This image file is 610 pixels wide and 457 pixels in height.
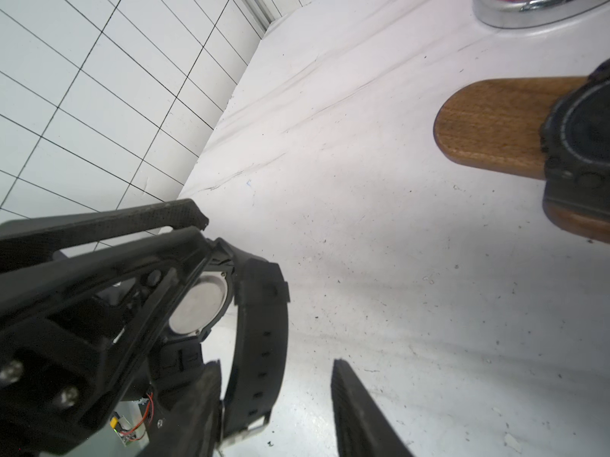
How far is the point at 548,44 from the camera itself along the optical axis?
10.04 inches

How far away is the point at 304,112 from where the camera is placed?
0.426 metres

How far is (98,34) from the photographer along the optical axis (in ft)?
1.520

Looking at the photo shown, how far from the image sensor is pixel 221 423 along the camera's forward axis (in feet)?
0.273

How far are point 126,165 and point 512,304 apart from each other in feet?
2.244

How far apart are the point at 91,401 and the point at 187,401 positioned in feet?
0.157

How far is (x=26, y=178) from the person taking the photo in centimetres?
43.4

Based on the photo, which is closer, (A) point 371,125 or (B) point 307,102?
(A) point 371,125

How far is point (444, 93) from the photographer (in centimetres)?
29.4

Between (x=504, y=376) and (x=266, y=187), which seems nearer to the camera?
(x=504, y=376)

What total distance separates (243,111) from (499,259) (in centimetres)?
52.1

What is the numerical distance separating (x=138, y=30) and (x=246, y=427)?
0.707 meters

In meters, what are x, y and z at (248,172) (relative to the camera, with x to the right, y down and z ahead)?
(-0.105, -0.096, 0.458)

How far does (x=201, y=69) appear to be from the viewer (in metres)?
0.618

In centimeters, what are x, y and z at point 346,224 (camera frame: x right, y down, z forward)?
(4.6, -0.4, 30.2)

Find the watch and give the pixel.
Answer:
(256,317)

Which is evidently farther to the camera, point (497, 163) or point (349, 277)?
point (349, 277)

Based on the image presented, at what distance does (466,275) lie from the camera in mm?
222
